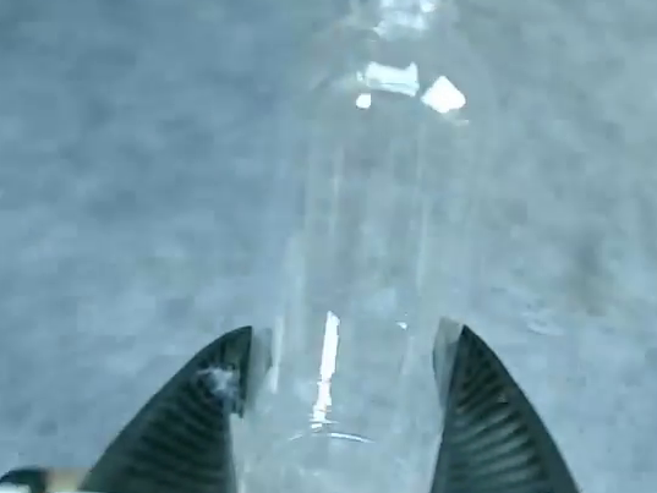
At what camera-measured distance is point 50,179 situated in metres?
0.184

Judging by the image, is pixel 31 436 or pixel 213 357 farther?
pixel 31 436

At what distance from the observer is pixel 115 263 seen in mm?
191

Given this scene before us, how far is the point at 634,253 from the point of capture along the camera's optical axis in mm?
205

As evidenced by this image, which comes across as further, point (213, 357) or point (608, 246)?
point (608, 246)

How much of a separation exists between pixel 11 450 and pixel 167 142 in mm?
121

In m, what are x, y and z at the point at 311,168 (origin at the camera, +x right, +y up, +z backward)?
(-0.006, 0.027, -0.189)

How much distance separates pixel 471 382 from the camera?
0.102m

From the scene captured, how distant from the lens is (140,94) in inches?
7.11

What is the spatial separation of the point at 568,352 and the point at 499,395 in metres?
0.135

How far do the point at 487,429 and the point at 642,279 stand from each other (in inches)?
6.00

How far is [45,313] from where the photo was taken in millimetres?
193

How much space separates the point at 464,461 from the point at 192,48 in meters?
0.149

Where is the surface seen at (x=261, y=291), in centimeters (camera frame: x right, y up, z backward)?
(-2.4, -1.6, -19.8)

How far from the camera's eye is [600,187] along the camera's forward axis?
0.199 metres

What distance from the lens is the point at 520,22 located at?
0.608 ft

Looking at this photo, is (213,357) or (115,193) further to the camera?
(115,193)
